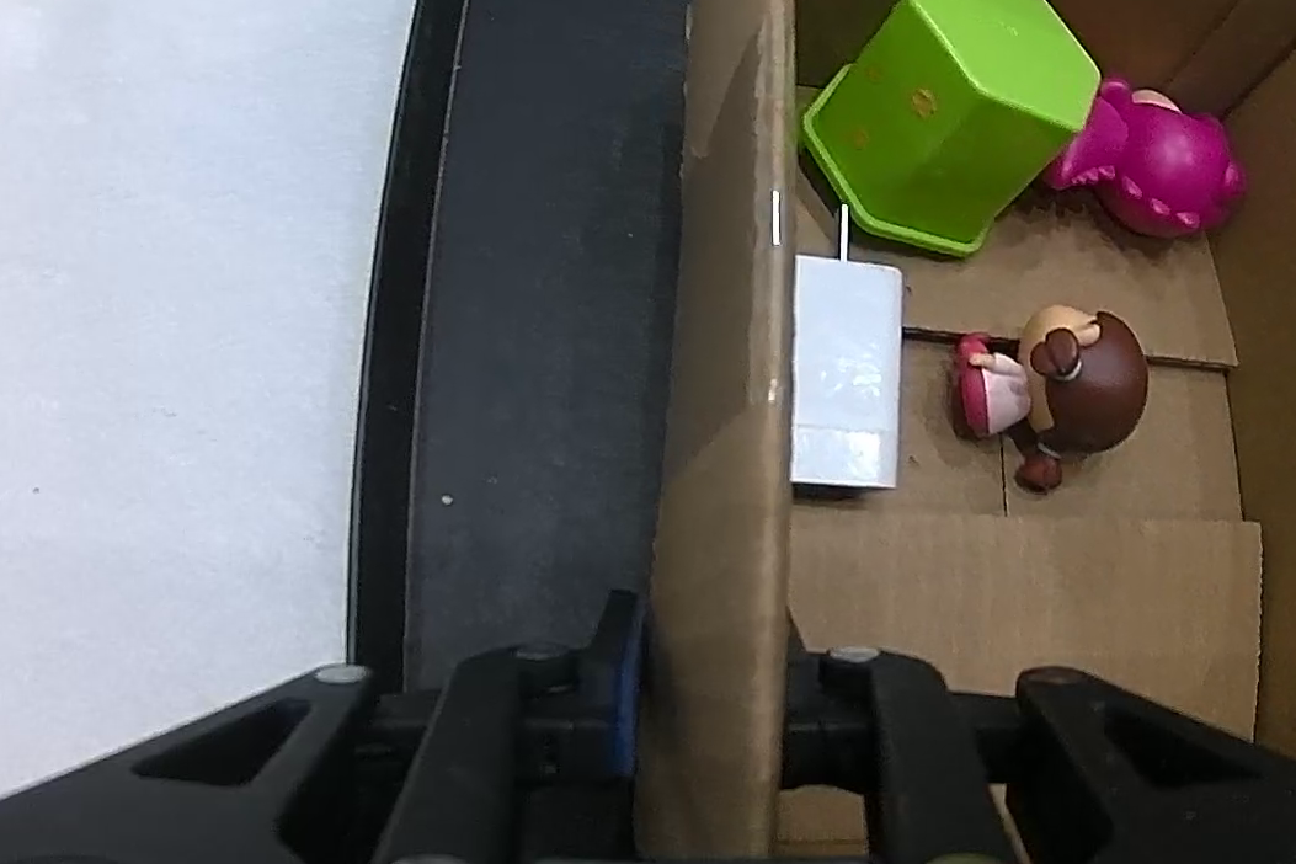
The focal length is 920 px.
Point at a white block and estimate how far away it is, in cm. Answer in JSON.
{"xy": [848, 374], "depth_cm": 19.1}
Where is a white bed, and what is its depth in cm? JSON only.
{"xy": [70, 91], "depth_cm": 23.1}
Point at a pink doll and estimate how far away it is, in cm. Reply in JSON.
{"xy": [1160, 159], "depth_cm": 21.3}
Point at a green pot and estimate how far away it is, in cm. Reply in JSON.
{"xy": [956, 104], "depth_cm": 18.0}
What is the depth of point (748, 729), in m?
0.099
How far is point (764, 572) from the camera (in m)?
0.103
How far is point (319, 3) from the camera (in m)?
0.249
